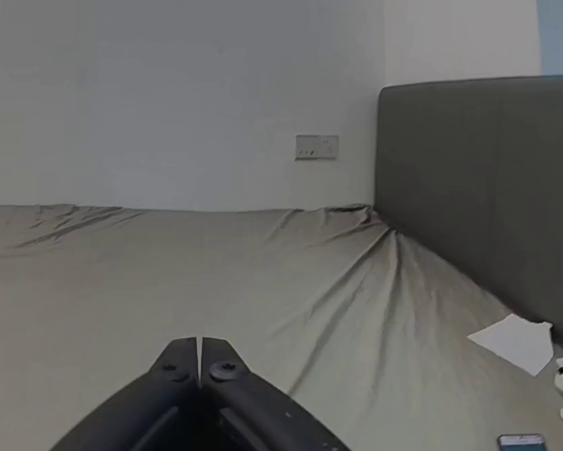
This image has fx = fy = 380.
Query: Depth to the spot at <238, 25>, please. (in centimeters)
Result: 130.8 centimeters.
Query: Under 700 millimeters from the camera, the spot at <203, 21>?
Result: No.
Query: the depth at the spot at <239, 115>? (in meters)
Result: 1.410 meters.
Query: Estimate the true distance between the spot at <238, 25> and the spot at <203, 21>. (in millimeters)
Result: 136 millimeters.
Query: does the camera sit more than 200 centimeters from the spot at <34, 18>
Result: No.
